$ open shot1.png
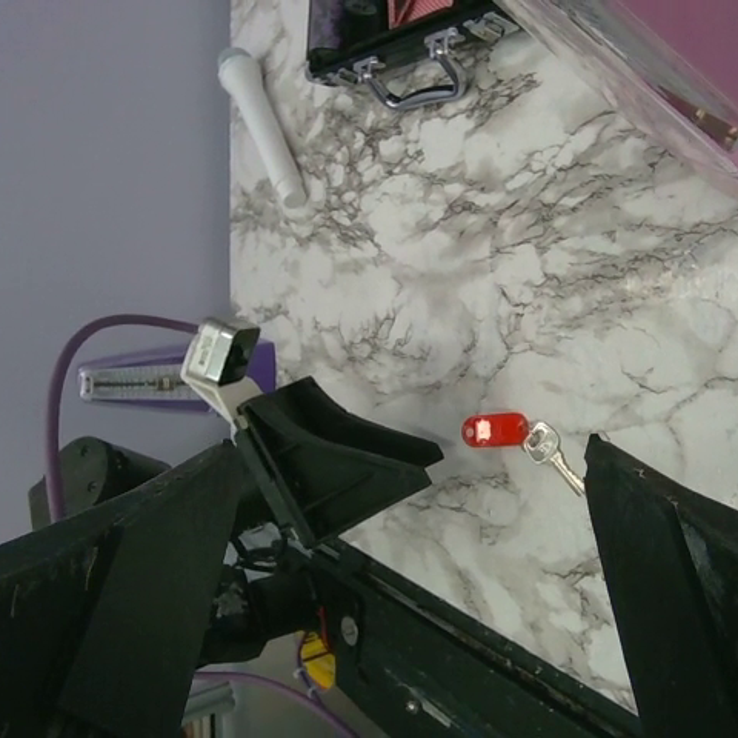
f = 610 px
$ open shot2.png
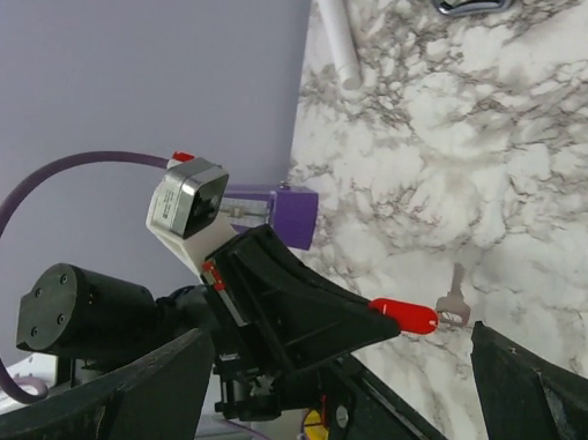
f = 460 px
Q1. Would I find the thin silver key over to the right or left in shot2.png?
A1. right

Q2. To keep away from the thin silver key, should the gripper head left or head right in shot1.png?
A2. left

